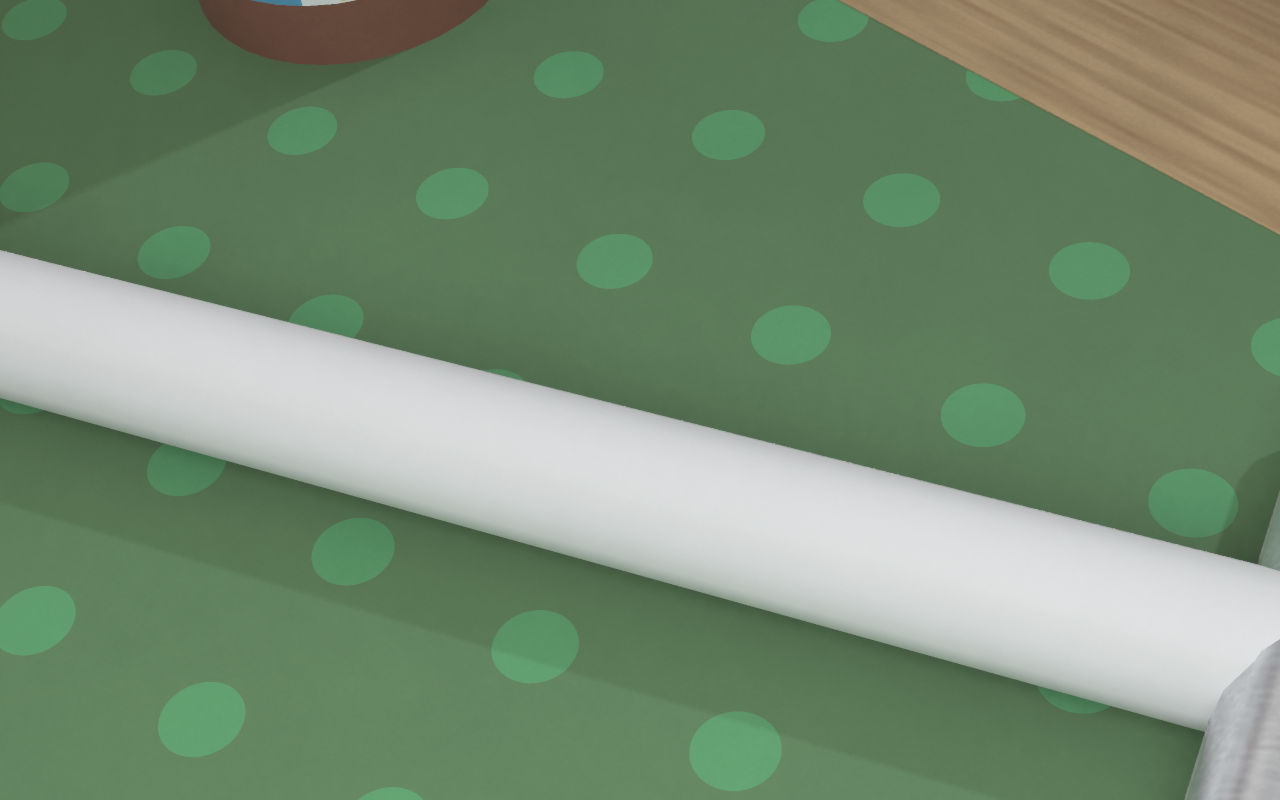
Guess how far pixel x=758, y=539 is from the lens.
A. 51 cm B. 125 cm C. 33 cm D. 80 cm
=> C
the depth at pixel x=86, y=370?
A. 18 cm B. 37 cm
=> B
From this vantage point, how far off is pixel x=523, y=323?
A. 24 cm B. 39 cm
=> B
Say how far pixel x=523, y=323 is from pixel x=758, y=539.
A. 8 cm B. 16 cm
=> A
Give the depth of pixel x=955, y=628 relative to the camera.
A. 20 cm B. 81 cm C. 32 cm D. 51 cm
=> C
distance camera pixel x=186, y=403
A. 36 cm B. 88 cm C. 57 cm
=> A
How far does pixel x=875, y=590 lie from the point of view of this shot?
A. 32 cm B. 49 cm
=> A
